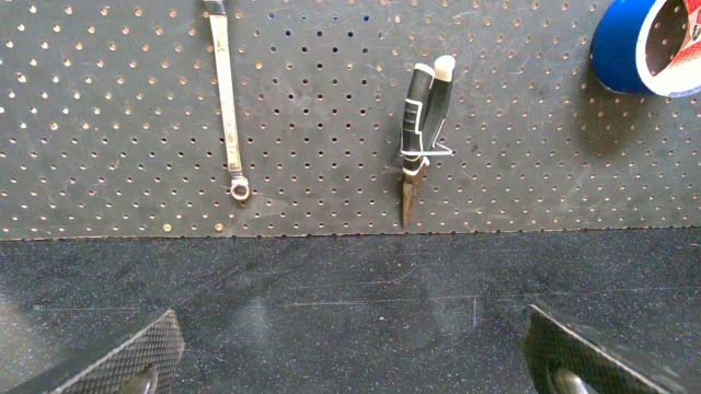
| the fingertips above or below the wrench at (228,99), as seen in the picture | below |
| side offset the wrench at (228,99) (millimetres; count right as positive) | -116 |
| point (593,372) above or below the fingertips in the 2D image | below |
